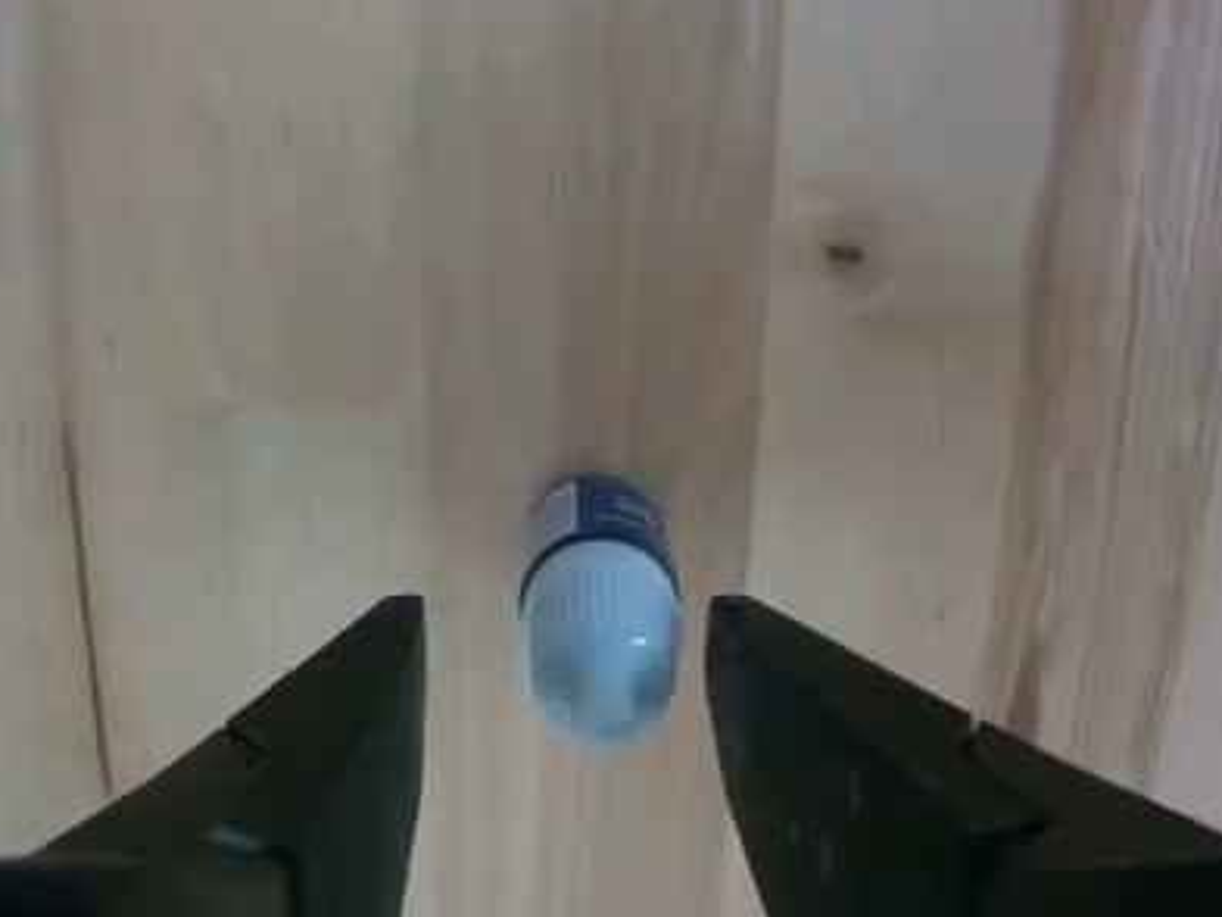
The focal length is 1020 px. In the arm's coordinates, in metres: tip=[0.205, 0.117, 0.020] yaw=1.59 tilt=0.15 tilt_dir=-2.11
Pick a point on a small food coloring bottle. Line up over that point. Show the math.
Small food coloring bottle: at (596, 616)
Spot straight below the gripper: (588, 650)
Error right in the picture ≈ 0.001 m
Error up in the picture ≈ 0.005 m
Picture right, in the arm's axes = (cos(yaw), sin(yaw)) = (cos(1.59), sin(1.59)) = (-0.019, 1.000)
Picture up, in the arm's axes = (-sin(yaw), cos(yaw)) = (-1.000, -0.019)
Move = error right · picture right + error up · picture up = 0.001 · (-0.019, 1.000) + 0.005 · (-1.000, -0.019) = (-0.005, 0.001) m
Goal = tip + move = (0.205, 0.117) + (-0.005, 0.001) = (0.200, 0.118) m
Distance to move = √((-0.005)² + 0.001²) = 0.005 m
Lined up already (within 0.02 m)? 0.005 < 0.02, so yes
